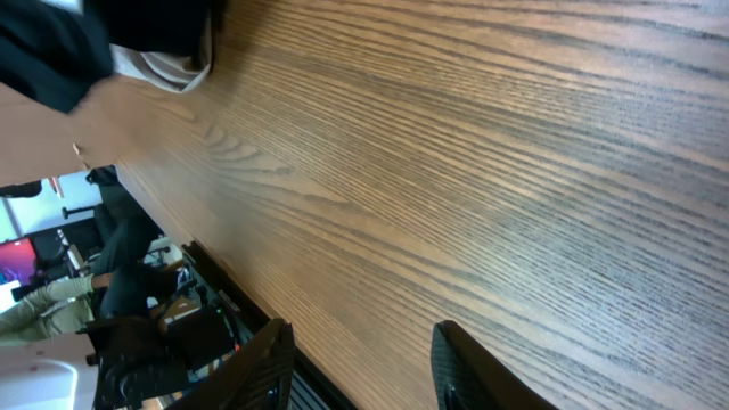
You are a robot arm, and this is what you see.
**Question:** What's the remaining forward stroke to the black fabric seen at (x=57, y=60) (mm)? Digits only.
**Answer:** 211

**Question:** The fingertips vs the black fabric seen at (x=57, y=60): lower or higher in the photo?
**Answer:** lower

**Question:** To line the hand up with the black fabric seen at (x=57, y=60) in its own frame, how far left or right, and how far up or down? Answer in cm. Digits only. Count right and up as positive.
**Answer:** -22, 6

